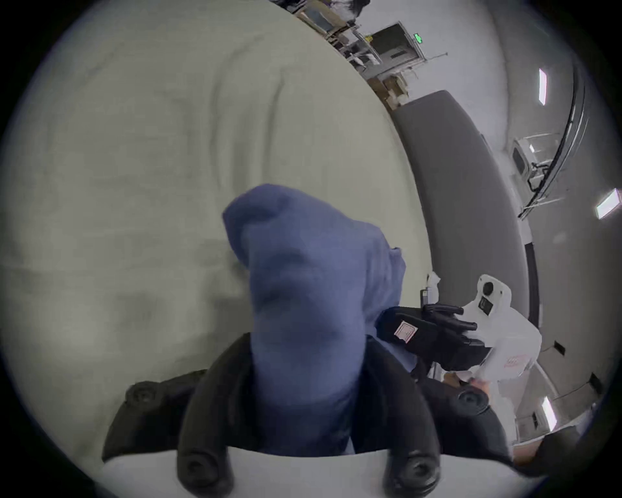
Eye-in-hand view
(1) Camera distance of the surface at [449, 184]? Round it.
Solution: The depth is 0.74 meters.
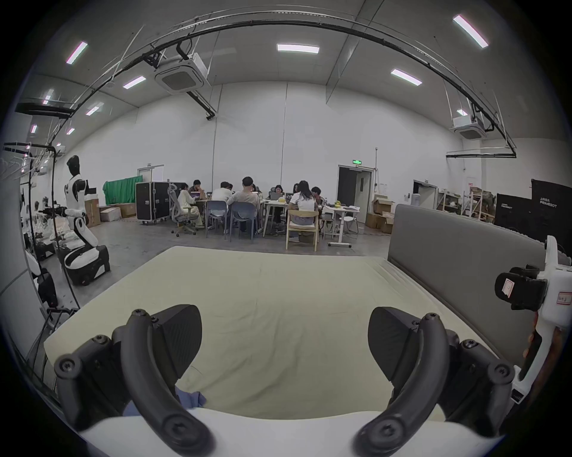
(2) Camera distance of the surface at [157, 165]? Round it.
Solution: The depth is 5.54 meters.
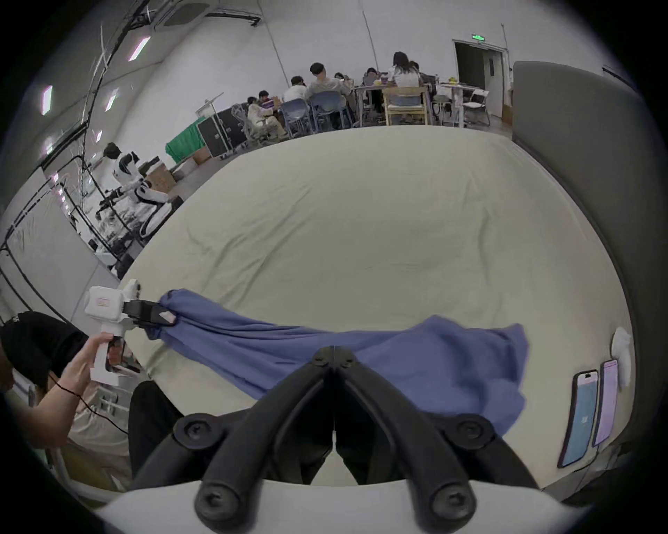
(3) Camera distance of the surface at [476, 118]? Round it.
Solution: The depth is 2.67 meters.
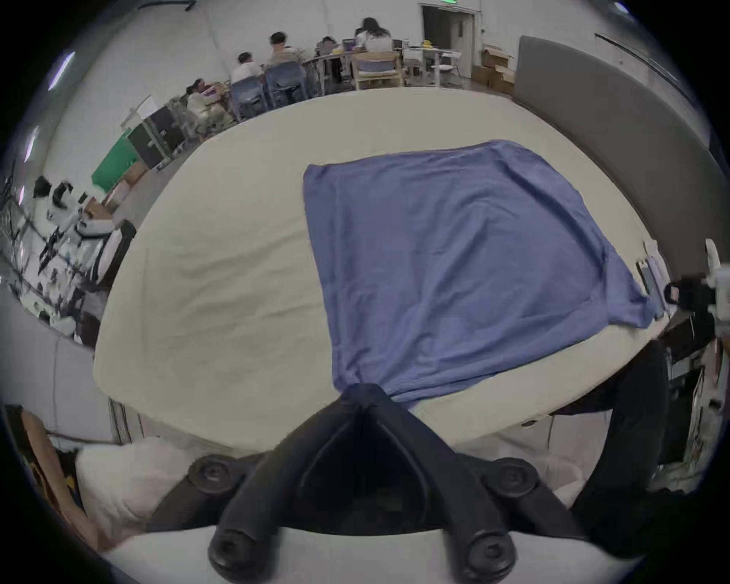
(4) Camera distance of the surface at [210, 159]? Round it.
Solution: The depth is 0.69 meters.
